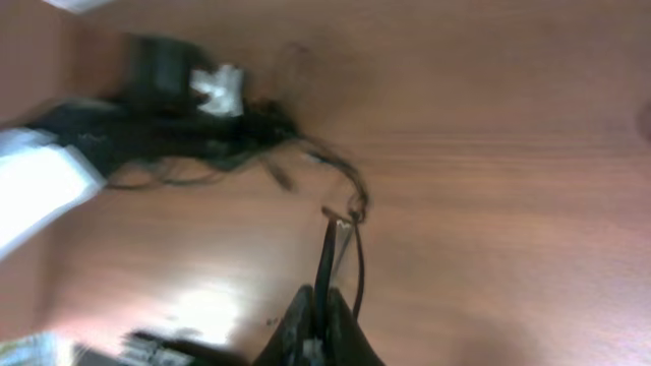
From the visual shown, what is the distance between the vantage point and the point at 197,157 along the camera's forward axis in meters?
0.37

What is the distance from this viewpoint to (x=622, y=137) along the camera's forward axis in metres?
0.34

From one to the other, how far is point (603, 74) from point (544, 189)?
0.452ft

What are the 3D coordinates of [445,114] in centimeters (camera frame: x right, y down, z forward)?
(15.9, -8.8, 42.7)

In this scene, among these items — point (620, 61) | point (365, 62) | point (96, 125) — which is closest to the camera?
point (96, 125)

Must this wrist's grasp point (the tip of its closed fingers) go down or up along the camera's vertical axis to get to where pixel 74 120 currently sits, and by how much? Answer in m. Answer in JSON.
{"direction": "up", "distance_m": 0.088}

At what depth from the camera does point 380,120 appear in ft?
1.52

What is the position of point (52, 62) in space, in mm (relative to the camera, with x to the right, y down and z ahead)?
(-662, -293, 801)

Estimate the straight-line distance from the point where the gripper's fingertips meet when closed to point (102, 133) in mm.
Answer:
268

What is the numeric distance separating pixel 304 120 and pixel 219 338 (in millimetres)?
389

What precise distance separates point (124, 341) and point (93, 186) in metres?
0.53

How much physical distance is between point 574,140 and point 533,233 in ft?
0.36

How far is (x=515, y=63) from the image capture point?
39.6cm

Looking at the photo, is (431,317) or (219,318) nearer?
(431,317)

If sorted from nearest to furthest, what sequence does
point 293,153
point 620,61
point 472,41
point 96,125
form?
point 96,125
point 620,61
point 472,41
point 293,153

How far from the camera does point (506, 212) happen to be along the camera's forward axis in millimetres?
384

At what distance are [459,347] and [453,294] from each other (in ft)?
0.20

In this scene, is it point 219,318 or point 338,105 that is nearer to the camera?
point 338,105

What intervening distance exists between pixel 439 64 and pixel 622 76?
0.19 meters

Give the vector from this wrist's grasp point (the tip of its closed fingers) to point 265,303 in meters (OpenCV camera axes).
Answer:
(-0.089, 0.156, 0.423)

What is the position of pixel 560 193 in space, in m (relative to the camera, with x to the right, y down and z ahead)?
(0.264, 0.013, 0.362)

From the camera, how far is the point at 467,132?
412 millimetres

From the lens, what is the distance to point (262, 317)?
517 millimetres

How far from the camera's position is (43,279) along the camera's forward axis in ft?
2.65

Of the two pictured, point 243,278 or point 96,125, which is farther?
point 243,278

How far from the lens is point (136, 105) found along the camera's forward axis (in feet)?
1.03

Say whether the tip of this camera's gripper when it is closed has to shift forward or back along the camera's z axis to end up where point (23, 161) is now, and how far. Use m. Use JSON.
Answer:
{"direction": "forward", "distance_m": 0.156}
